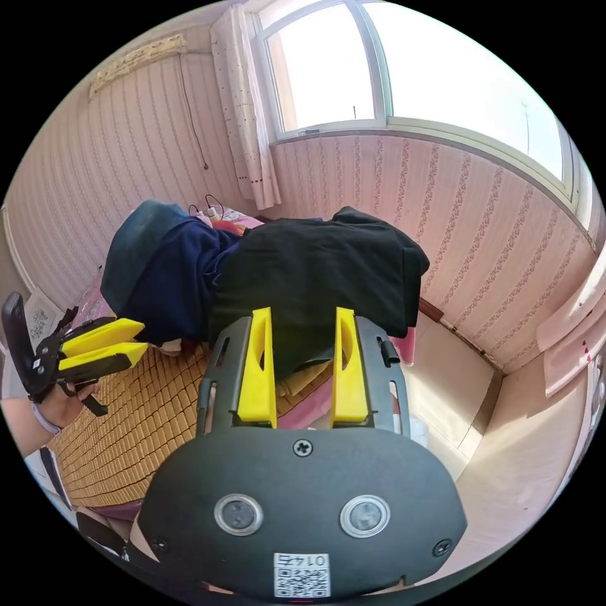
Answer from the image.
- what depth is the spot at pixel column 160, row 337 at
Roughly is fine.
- It's roughly 27 centimeters from the lens.
